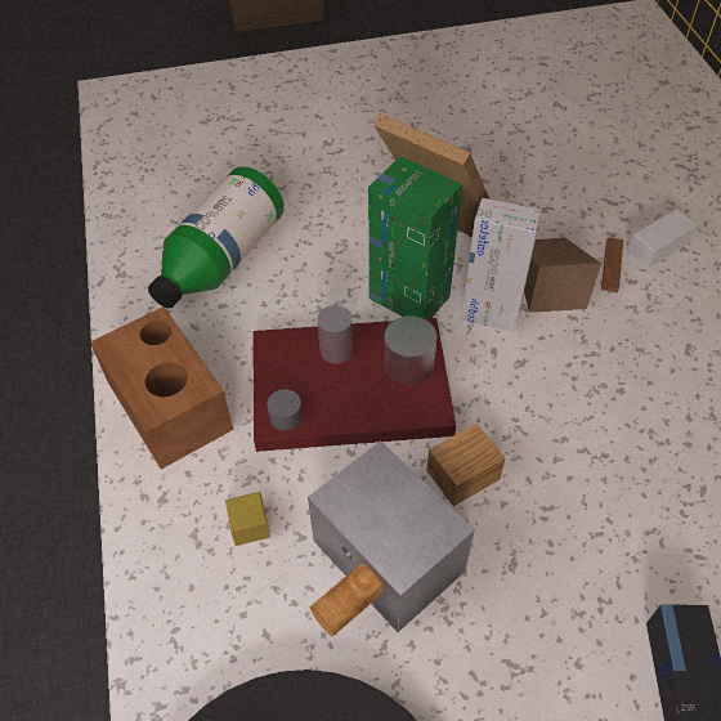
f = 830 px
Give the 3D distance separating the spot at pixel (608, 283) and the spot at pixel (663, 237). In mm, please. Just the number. 77
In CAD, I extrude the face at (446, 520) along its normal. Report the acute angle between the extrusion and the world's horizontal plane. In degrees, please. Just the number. 90
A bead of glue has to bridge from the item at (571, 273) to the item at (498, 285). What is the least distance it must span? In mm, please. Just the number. 9
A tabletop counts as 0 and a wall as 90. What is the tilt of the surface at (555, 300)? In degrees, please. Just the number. 90
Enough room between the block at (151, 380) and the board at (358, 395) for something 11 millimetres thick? yes
